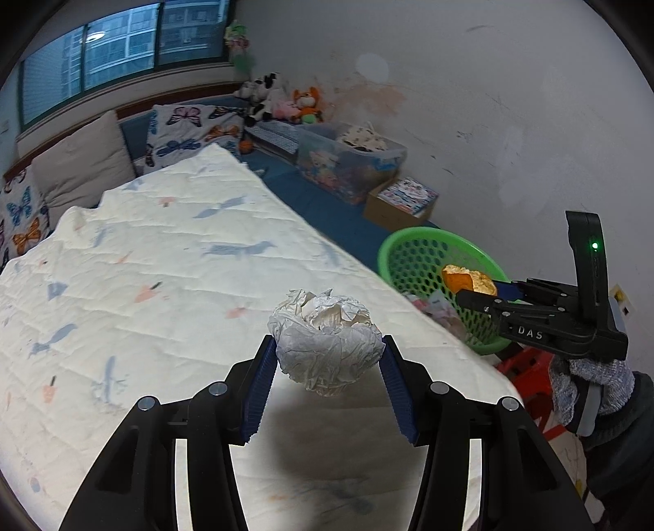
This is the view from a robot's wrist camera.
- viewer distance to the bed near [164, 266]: 10.2 in
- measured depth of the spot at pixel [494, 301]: 6.9 in
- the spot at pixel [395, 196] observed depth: 37.0 in
